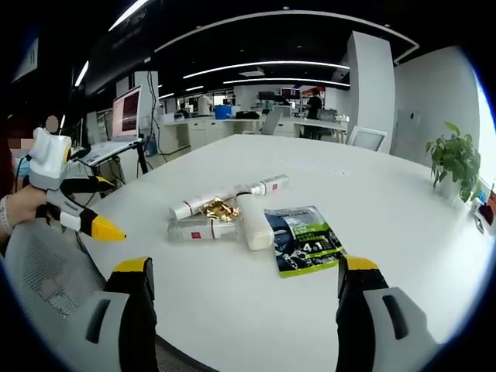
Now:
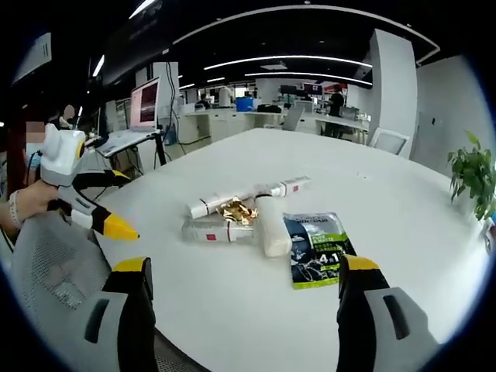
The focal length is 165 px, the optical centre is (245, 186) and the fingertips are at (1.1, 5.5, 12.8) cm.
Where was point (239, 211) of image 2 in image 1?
[221, 211]
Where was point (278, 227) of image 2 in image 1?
[260, 222]
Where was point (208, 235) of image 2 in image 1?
[193, 233]
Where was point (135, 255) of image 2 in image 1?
[133, 256]
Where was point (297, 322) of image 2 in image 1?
[287, 309]
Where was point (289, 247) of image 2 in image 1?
[272, 239]
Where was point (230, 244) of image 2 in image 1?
[215, 241]
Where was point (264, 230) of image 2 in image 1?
[246, 225]
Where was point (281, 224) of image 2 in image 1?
[263, 219]
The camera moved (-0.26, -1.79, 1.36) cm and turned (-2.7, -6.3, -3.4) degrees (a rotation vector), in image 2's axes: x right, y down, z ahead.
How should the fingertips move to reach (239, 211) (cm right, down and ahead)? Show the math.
In image 1: (221, 211)
Lens distortion: small
With the camera's turn undone = (221, 211) rotated by (2.7, 6.3, 3.4) degrees = (238, 202)
Shift in y = 202 − 211 = -9 px, too small to triangulate
Depth by eye ≈ 32.6 cm
Right of the camera ≈ -1.3 cm
Down from the camera ≈ 5.1 cm
Offset = (right, down, depth) − fingertips = (-1.3, 5.1, 32.6) − (1.1, 5.5, 12.8) = (-2.4, -0.4, 19.8) cm
Between the fingers? no
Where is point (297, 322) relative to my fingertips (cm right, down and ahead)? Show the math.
In image 1: (287, 309)
Lens distortion: too large to triangulate
Depth by eye ≈ 14.2 cm
Right of the camera ≈ 6.3 cm
Down from the camera ≈ 16.6 cm
Offset = (right, down, depth) − fingertips = (6.3, 16.6, 14.2) − (1.1, 5.5, 12.8) = (5.2, 11.1, 1.4) cm
Between the fingers? no
